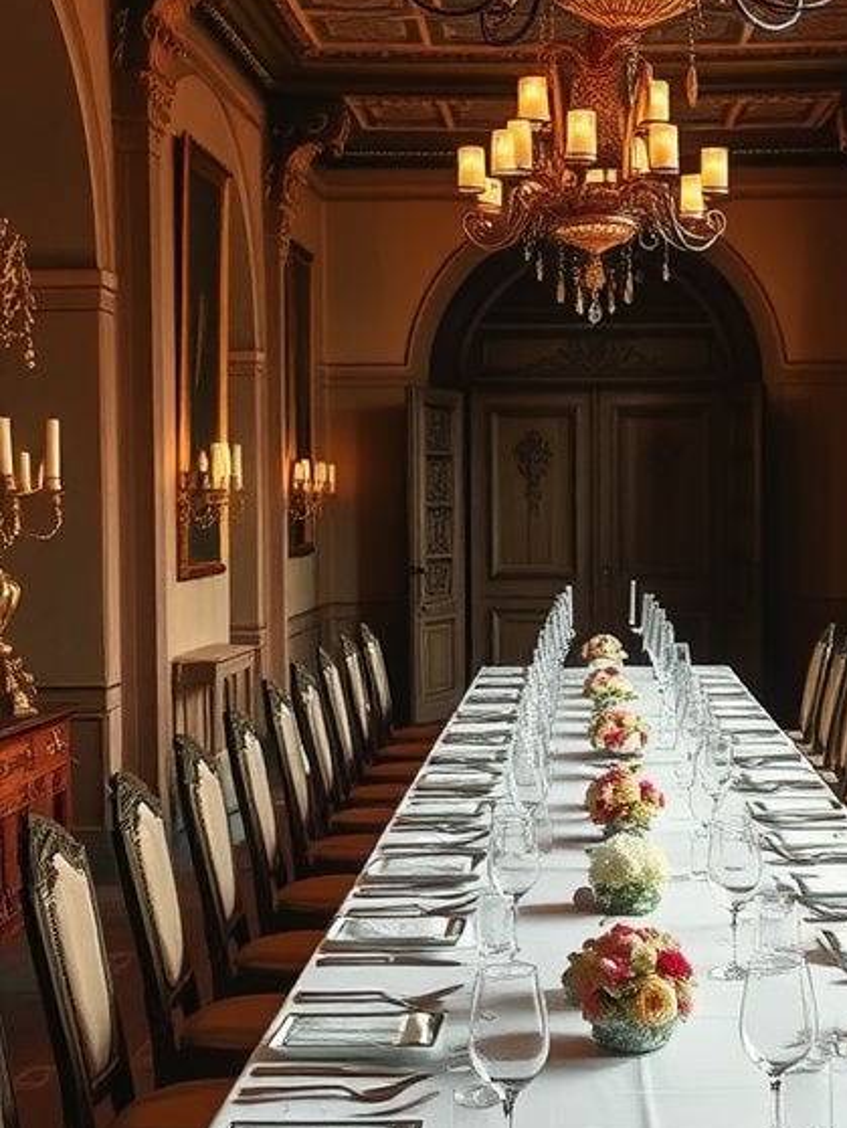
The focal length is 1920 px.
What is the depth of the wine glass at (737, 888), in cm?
334.6
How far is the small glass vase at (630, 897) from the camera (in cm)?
363.0
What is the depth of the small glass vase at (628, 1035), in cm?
276.6
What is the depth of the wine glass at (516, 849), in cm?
349.0
